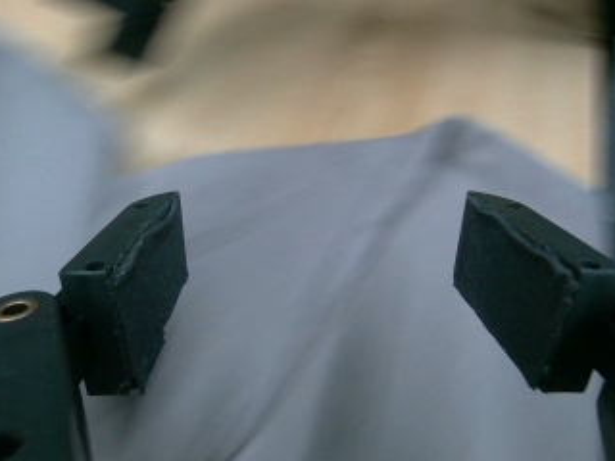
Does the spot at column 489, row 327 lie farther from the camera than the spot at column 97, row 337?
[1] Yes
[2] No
[1]
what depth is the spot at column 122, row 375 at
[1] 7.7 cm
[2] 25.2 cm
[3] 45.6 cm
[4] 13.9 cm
[1]
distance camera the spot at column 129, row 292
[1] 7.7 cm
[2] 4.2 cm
[1]
